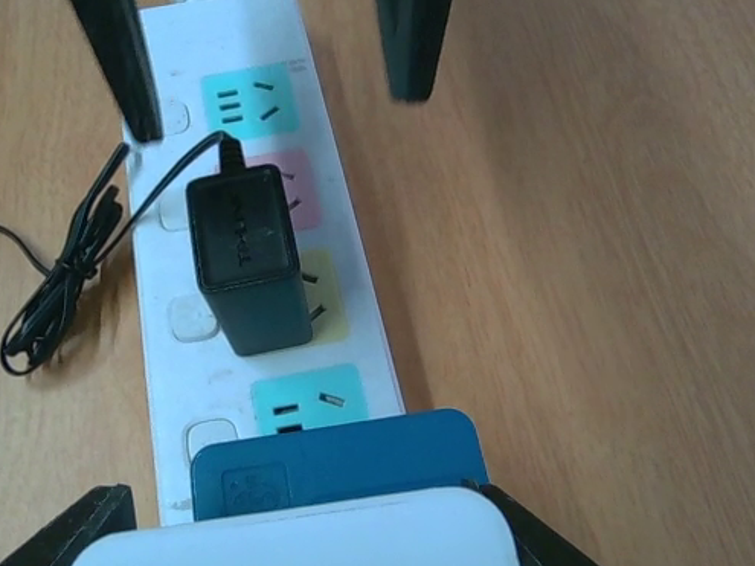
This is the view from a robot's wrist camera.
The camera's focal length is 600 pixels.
If the photo were rotated 90 degrees clockwise, which would be further left: the black adapter or the socket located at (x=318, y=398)? The socket
Would turning the camera right reduce the error in centring the black adapter? No
